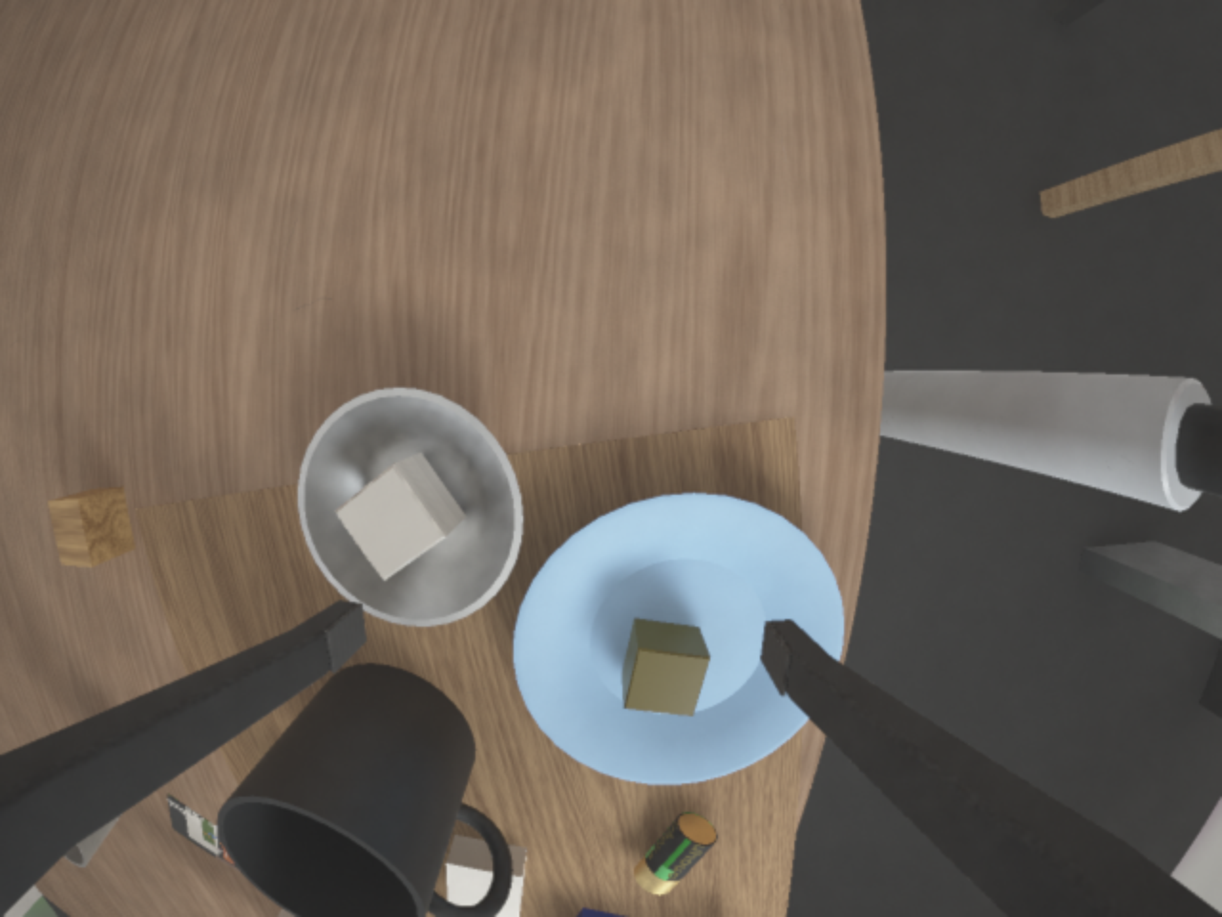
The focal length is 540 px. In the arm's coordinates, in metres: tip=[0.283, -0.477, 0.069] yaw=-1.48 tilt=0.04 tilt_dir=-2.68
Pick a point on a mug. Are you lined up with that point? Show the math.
Mug: at (369, 788)
Where the gripper would land: (580, 506)
Gap right in the picture ≈ -0.075 m
Gap up in the picture ≈ -0.092 m
Picture right, in the arm's axes = (cos(yaw), sin(yaw)) = (cos(-1.48), sin(-1.48)) = (0.091, -0.996)
Picture up, in the arm's axes = (-sin(yaw), cos(yaw)) = (0.996, 0.091)
Move = gap right × picture right + gap up × picture up = -0.075 × (0.091, -0.996) + (-0.092) × (0.996, 0.091) = (-0.098, 0.066) m
Target = tip + move = (0.283, -0.477) + (-0.098, 0.066) = (0.185, -0.411) m
Distance to move = √((-0.098)² + 0.066²) = 0.118 m
Lined up (within 0.02 m)? 0.118 ≥ 0.02, so no
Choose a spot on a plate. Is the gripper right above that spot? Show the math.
Plate: at (680, 583)
Where the gripper would land: (580, 506)
Gap right in the picture ≈ 0.043 m
Gap up in the picture ≈ -0.033 m
Picture right, in the arm's axes = (cos(yaw), sin(yaw)) = (cos(-1.48), sin(-1.48)) = (0.091, -0.996)
Picture up, in the arm's axes = (-sin(yaw), cos(yaw)) = (0.996, 0.091)
Move = gap right × picture right + gap up × picture up = 0.043 × (0.091, -0.996) + (-0.033) × (0.996, 0.091) = (-0.029, -0.046) m
Target = tip + move = (0.283, -0.477) + (-0.029, -0.046) = (0.254, -0.523) m
Distance to move = √((-0.029)² + (-0.046)²) = 0.054 m
Lined up (within 0.02 m)? 0.054 ≥ 0.02, so no
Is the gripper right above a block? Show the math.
Block: at (400, 514)
Where the gripper would land: (580, 506)
Gap right in the picture ≈ -0.066 m
Gap up in the picture ≈ 0.004 m
Picture right, in the arm's axes = (cos(yaw), sin(yaw)) = (cos(-1.48), sin(-1.48)) = (0.091, -0.996)
Picture up, in the arm's axes = (-sin(yaw), cos(yaw)) = (0.996, 0.091)
Move = gap right × picture right + gap up × picture up = -0.066 × (0.091, -0.996) + 0.004 × (0.996, 0.091) = (-0.002, 0.066) m
Target = tip + move = (0.283, -0.477) + (-0.002, 0.066) = (0.281, -0.411) m
Distance to move = √((-0.002)² + 0.066²) = 0.066 m
Lined up (within 0.02 m)? 0.066 ≥ 0.02, so no
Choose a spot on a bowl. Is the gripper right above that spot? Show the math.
Bowl: at (463, 474)
Where the gripper would land: (580, 506)
Gap right in the picture ≈ -0.050 m
Gap up in the picture ≈ 0.013 m
Picture right, in the arm's axes = (cos(yaw), sin(yaw)) = (cos(-1.48), sin(-1.48)) = (0.091, -0.996)
Picture up, in the arm's axes = (-sin(yaw), cos(yaw)) = (0.996, 0.091)
Move = gap right × picture right + gap up × picture up = -0.050 × (0.091, -0.996) + 0.013 × (0.996, 0.091) = (0.008, 0.051) m
Target = tip + move = (0.283, -0.477) + (0.008, 0.051) = (0.291, -0.426) m
Distance to move = √(0.008² + 0.051²) = 0.052 m
Lined up (within 0.02 m)? 0.052 ≥ 0.02, so no
